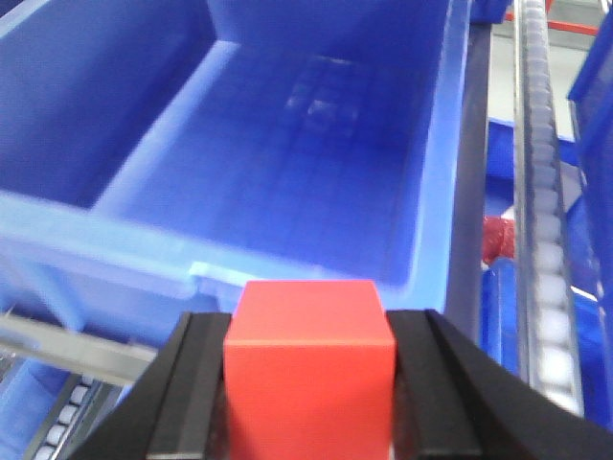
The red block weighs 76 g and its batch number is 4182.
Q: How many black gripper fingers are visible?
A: Two
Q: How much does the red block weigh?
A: 76 g
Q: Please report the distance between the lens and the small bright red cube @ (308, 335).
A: 3.5 in
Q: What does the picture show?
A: A red block sits between black gripper fingers in front of blue plastic bins.
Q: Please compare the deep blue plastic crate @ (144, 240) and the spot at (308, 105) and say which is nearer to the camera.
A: the deep blue plastic crate @ (144, 240)
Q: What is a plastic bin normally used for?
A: Storing or carrying items
